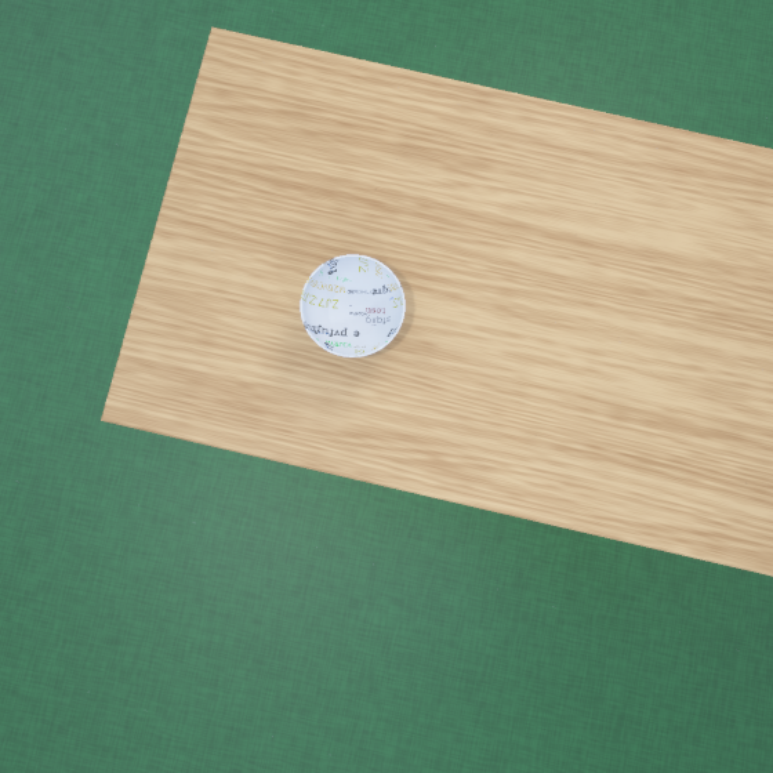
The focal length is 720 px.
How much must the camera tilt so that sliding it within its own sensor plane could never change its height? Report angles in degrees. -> 7
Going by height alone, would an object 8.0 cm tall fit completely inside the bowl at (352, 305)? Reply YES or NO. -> NO
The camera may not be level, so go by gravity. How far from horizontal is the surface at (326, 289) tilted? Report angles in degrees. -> 42
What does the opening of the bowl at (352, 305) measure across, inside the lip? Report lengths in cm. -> 12.0
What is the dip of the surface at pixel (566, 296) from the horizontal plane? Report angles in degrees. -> 0
